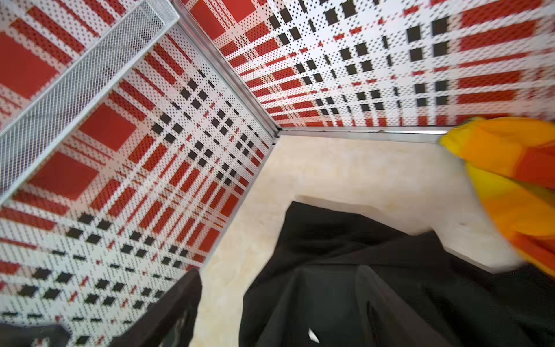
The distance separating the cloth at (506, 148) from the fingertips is 365 millimetres.
